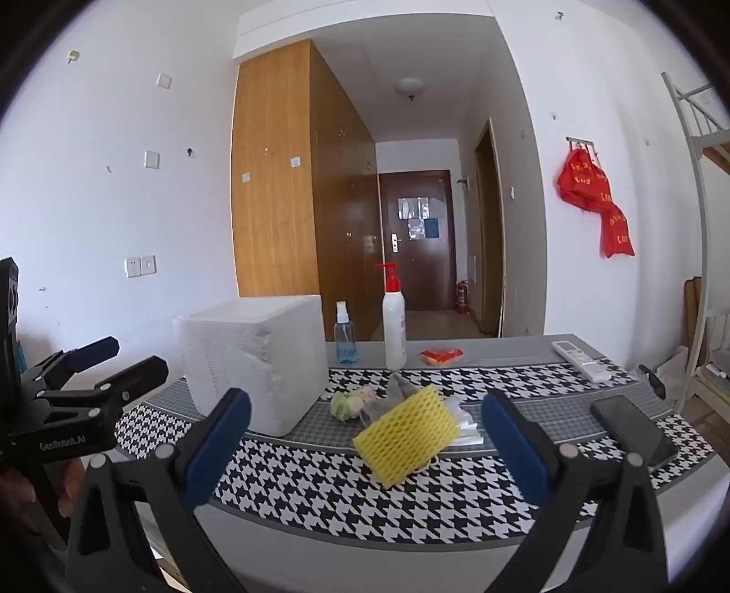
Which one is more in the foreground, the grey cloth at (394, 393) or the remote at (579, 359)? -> The grey cloth.
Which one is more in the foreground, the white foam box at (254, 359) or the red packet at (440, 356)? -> The white foam box.
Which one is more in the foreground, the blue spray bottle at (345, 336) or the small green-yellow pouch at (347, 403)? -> The small green-yellow pouch.
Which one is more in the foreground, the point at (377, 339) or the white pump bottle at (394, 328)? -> The white pump bottle at (394, 328).
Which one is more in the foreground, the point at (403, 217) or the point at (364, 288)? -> The point at (364, 288).
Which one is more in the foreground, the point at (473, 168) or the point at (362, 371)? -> The point at (362, 371).
